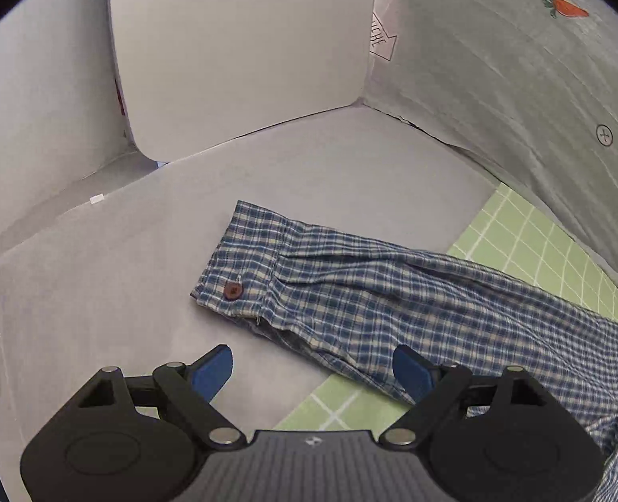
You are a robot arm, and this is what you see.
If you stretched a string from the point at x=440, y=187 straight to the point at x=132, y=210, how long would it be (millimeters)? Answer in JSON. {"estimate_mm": 343}
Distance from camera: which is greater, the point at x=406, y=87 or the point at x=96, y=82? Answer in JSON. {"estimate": "point at x=406, y=87"}
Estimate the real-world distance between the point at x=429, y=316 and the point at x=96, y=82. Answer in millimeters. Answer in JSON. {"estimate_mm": 395}
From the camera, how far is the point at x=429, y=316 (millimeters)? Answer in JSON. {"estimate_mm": 202}
